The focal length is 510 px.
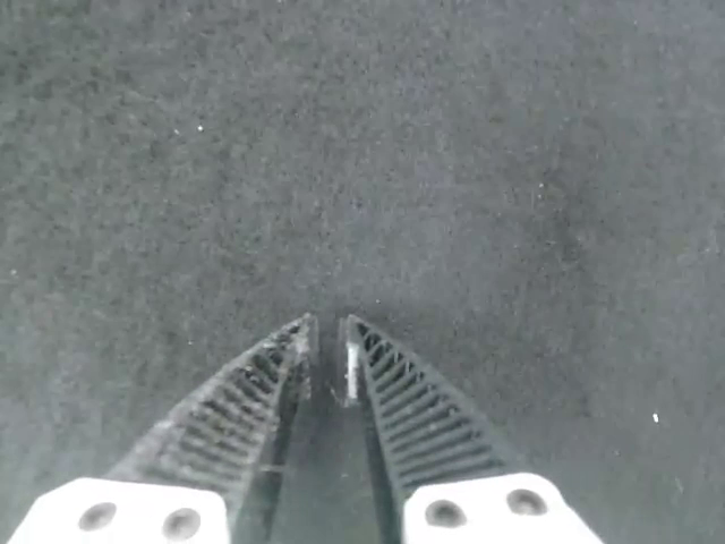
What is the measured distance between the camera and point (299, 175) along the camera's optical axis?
0.13 meters

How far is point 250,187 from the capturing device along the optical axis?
0.13 metres

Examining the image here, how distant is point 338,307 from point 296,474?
4.2cm

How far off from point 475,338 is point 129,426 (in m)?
0.09

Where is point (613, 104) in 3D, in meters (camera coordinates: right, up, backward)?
(0.074, 0.046, -0.150)

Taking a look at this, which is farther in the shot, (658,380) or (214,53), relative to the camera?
(658,380)

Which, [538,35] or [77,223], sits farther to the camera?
[538,35]

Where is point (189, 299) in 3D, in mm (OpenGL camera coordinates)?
(-40, -8, -123)

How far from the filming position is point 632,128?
0.15 m

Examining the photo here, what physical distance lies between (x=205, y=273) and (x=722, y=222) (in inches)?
6.01

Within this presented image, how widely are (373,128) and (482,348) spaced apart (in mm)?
66

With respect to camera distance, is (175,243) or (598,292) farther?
(598,292)

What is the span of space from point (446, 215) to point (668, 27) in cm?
9.2

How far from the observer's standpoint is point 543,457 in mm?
143

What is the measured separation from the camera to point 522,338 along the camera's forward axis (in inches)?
5.60

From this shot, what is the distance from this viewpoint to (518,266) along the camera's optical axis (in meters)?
0.14

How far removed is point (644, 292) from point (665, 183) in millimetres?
33

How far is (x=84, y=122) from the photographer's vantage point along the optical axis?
11.9 centimetres

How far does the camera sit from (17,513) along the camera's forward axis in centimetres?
11.4

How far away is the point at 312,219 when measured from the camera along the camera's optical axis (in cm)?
13.0

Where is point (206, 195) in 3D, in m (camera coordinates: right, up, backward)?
(-0.036, 0.017, -0.124)
